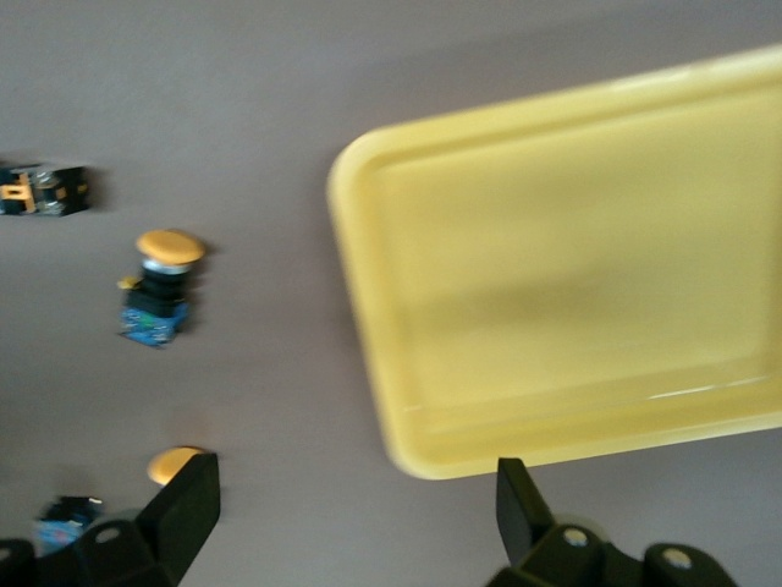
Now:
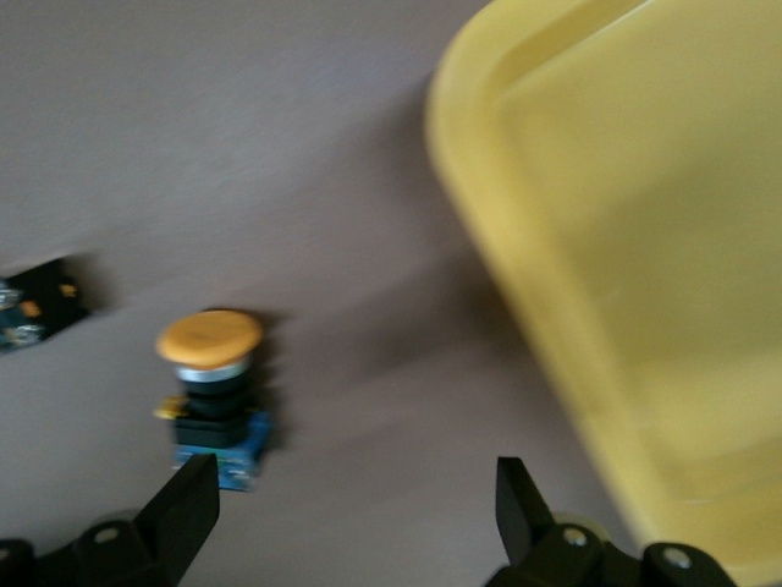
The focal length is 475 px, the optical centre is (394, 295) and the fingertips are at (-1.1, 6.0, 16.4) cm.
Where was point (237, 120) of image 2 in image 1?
[229, 128]
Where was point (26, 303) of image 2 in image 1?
[59, 189]
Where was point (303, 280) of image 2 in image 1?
[238, 232]
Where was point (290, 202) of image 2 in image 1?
[245, 184]
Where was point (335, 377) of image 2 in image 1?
[237, 299]
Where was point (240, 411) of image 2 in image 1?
[172, 298]
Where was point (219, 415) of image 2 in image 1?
[160, 295]
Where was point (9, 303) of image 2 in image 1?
[51, 186]
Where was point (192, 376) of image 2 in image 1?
[151, 266]
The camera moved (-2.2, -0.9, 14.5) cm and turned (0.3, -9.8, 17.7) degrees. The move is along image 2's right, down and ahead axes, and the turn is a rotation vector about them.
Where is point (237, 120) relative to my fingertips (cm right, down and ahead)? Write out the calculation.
Match in image 1: (229, 128)
Lens distortion: small
With the camera's turn undone = (229, 128) rotated by (-0.3, 9.8, -17.7) degrees = (275, 182)
Shift in y = 182 − 120 = 62 px
Pixels from centre = 182 − 295 = -113 px
Depth = (focal length × move down − pixels from centre × move ahead) ÷ shift = (475 × (-0.9) − (-113) × 14.5) ÷ 62 = (-427.5 − (-1638.5)) ÷ 62 = 1211 ÷ 62 = 19.5 cm
Right of the camera = (x − centre x) × depth ÷ focal length = (237 − 394) × 19.5 ÷ 475 = -6.4 cm
Down from the camera = (y − centre y) × depth ÷ focal length = (120 − 295) × 19.5 ÷ 475 = -7.2 cm
Offset = (right, down, depth) − fingertips = (-6.4, -7.2, 19.5) − (-1.1, 6.0, 16.4) = (-5.3, -13.2, 3.1) cm
Between the fingers? no
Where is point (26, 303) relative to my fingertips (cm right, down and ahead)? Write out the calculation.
Match in image 1: (59, 189)
Lens distortion: small
With the camera's turn undone = (59, 189) rotated by (-0.3, 9.8, -17.7) degrees = (154, 286)
Shift in x = 154 − 26 = 128 px
Pixels from centre = 154 − 394 = -240 px
Depth = (focal length × move right − pixels from centre × move ahead) ÷ shift = (475 × (-2.2) − (-240) × 14.5) ÷ 128 = (-1045 − (-3480)) ÷ 128 = 2435 ÷ 128 = 19.0 cm
Right of the camera ≈ -14.9 cm
Down from the camera ≈ 0.3 cm
Offset = (right, down, depth) − fingertips = (-14.9, 0.3, 19.0) − (-1.1, 6.0, 16.4) = (-13.8, -5.7, 2.6) cm
Between the fingers? no
